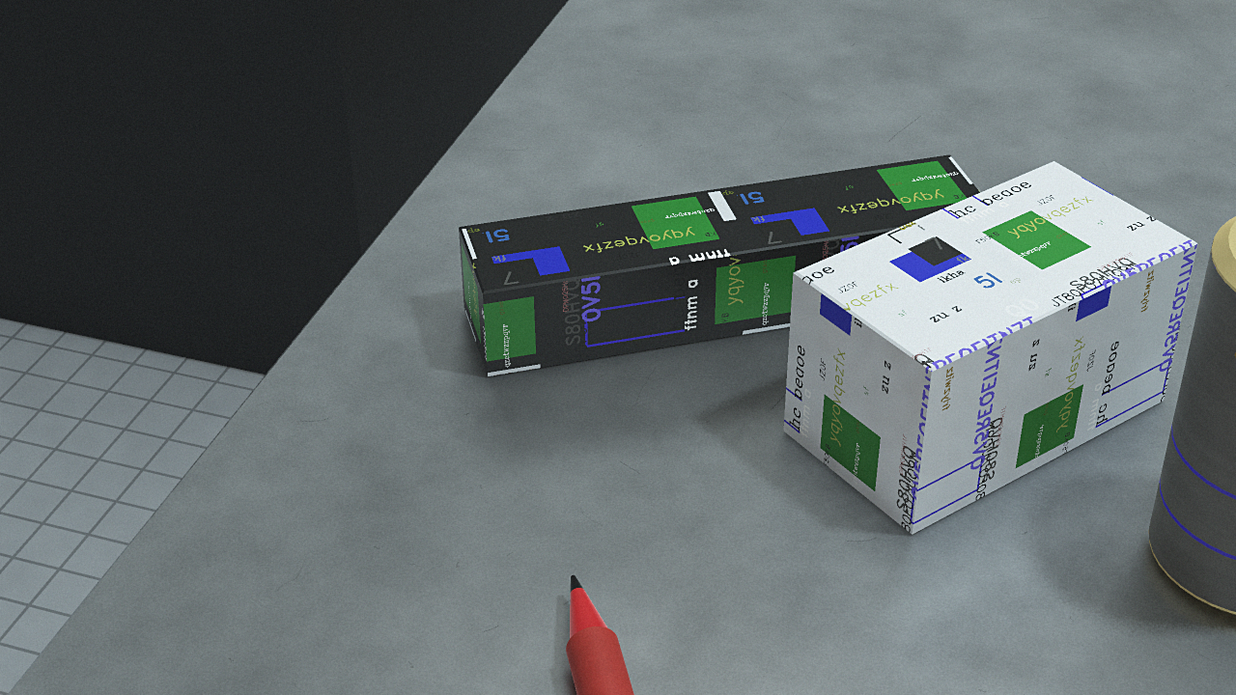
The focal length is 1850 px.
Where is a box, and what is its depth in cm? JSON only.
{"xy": [983, 341], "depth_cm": 59.3}
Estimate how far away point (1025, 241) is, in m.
0.640
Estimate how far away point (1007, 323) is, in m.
0.601
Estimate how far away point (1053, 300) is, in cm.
61.1
